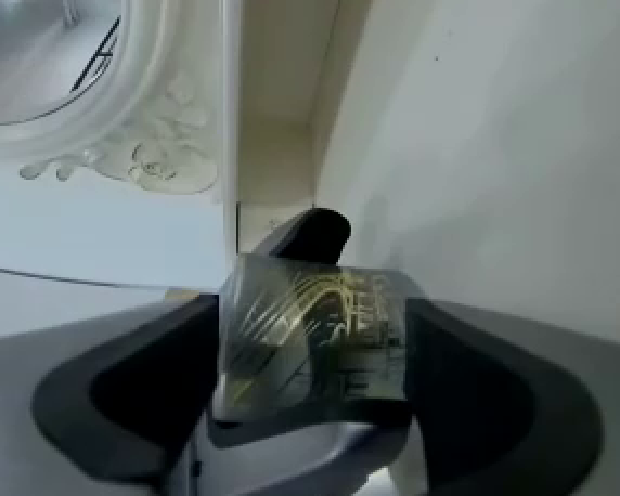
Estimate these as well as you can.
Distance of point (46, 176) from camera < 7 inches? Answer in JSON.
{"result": false}
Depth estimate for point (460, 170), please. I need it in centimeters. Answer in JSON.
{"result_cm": 11.1}
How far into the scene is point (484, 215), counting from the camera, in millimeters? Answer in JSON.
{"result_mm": 102}
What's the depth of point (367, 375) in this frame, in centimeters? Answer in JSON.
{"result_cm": 10.6}
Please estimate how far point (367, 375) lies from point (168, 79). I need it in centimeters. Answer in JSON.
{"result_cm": 31.3}
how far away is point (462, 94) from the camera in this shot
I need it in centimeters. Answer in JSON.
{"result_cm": 10.1}
